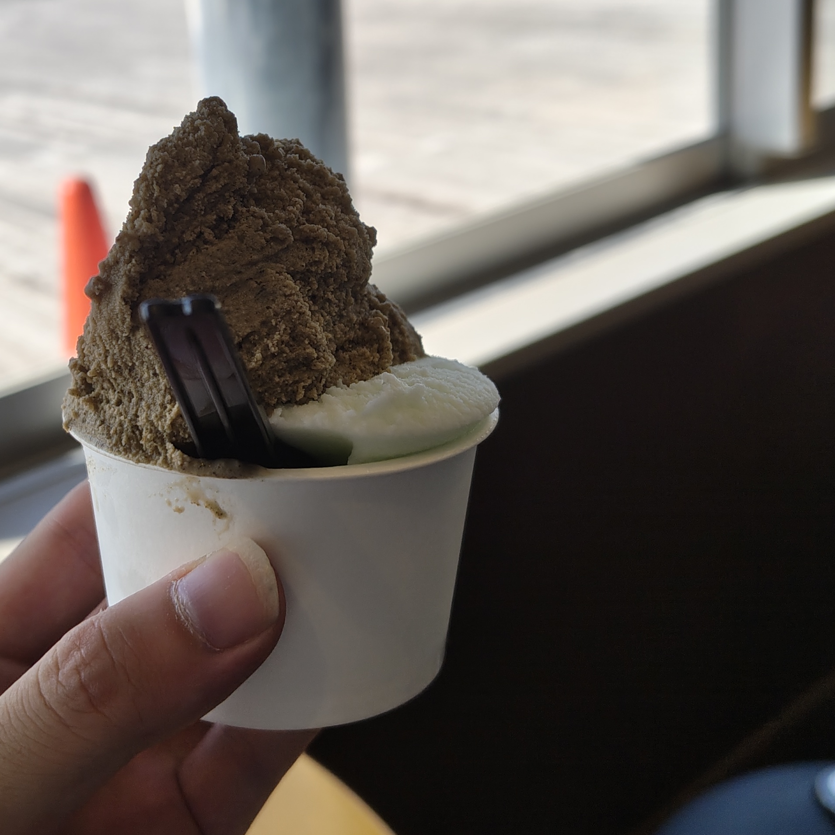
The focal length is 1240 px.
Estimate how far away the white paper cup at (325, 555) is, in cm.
24.7
